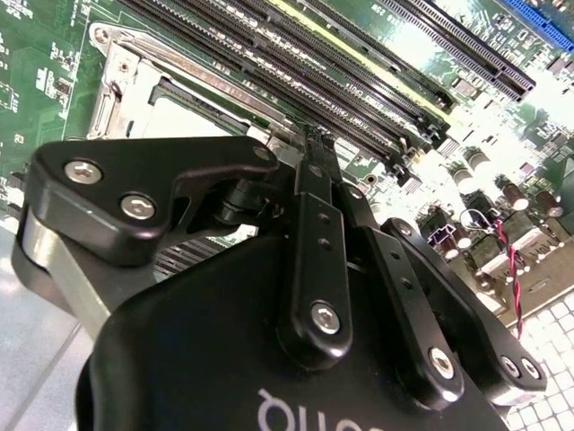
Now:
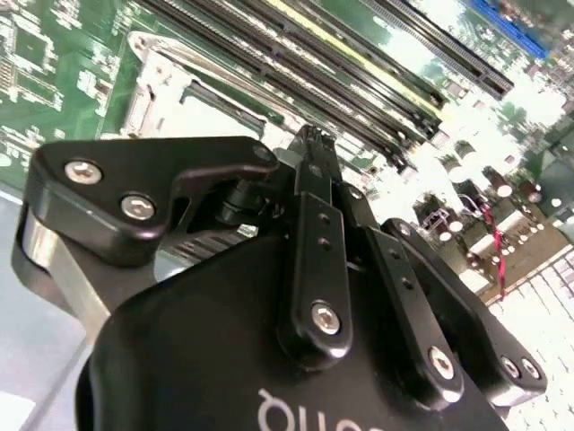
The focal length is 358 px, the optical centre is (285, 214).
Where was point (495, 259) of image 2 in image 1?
[508, 280]
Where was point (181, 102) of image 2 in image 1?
[151, 103]
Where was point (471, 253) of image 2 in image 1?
[481, 272]
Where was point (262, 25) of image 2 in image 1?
[240, 13]
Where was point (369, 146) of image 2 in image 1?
[366, 153]
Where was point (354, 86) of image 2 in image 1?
[349, 85]
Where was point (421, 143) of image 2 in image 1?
[425, 150]
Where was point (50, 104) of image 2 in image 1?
[6, 105]
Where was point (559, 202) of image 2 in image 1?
out of view
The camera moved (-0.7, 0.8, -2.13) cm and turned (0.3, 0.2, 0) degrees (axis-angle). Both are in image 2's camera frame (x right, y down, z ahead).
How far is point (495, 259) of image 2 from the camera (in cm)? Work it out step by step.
In image 1: (508, 280)
Lens distortion: small
Corrected for the turn = (508, 280) rotated by (-0.3, -0.2, 0) degrees = (506, 282)
Parallax in y = 282 - 259 = 23 px
Pixels from centre = 282 - 214 = 68 px
Depth = (focal length * move down - pixels from centre * move ahead) / parallax = (358 * 0.8 - 68 * (-2.13)) / 23 = (286.4 - (-144.84)) / 23 = 431.24 / 23 = 18.7 cm
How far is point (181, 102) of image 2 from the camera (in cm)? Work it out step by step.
In image 1: (151, 103)
Lens distortion: small
Corrected for the turn = (151, 103) rotated by (-0.3, -0.2, 0) degrees = (150, 105)
Parallax in x = 150 - 181 = -31 px
Pixels from centre = 150 - 285 = -135 px
Depth = (focal length * move right - pixels from centre * move ahead) / parallax = (358 * (-0.7) - (-135) * (-2.13)) / (-31) = (-250.6 - 287.55) / (-31) = -538.15 / (-31) = 17.4 cm
